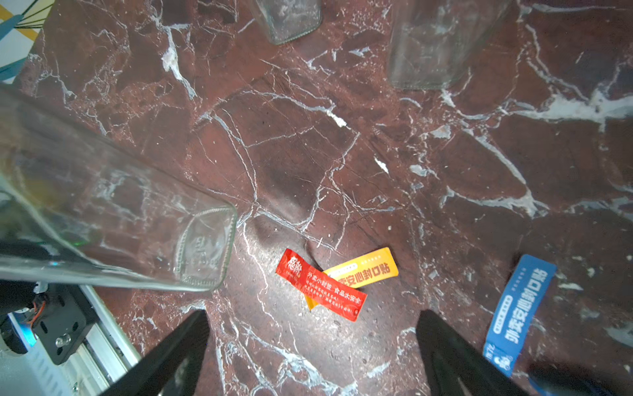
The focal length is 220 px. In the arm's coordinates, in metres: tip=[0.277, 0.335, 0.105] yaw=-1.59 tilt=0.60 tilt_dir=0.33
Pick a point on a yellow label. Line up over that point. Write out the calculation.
Yellow label: pixel (372, 267)
Going straight down, the gripper lands at: (337, 271)
Offset right in the picture: about 0.029 m
Offset up in the picture: about 0.006 m
Picture right, in the arm's axes = (cos(yaw), sin(yaw)) = (cos(-1.59), sin(-1.59)) = (-0.019, -1.000)
Picture up, in the arm's axes = (-sin(yaw), cos(yaw)) = (1.000, -0.019)
Move = offset right * picture right + offset up * picture up = 0.029 * (-0.019, -1.000) + 0.006 * (1.000, -0.019) = (0.005, -0.029) m
New position = tip + move = (0.277, 0.335) + (0.005, -0.029) = (0.282, 0.306) m
Length of the move = sqrt(0.005^2 + (-0.029)^2) = 0.029 m
Already lined up (within 0.02 m)? 0.029 >= 0.02, so no
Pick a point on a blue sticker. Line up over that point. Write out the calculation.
Blue sticker: pixel (528, 283)
Going straight down, the gripper lands at: (337, 271)
Offset right in the picture: about 0.131 m
Offset up in the picture: about 0.001 m
Picture right, in the arm's axes = (cos(yaw), sin(yaw)) = (cos(-1.59), sin(-1.59)) = (-0.019, -1.000)
Picture up, in the arm's axes = (-sin(yaw), cos(yaw)) = (1.000, -0.019)
Move = offset right * picture right + offset up * picture up = 0.131 * (-0.019, -1.000) + 0.001 * (1.000, -0.019) = (-0.001, -0.131) m
New position = tip + move = (0.277, 0.335) + (-0.001, -0.131) = (0.276, 0.204) m
Length of the move = sqrt((-0.001)^2 + (-0.131)^2) = 0.131 m
Already lined up (within 0.02 m)? 0.131 >= 0.02, so no
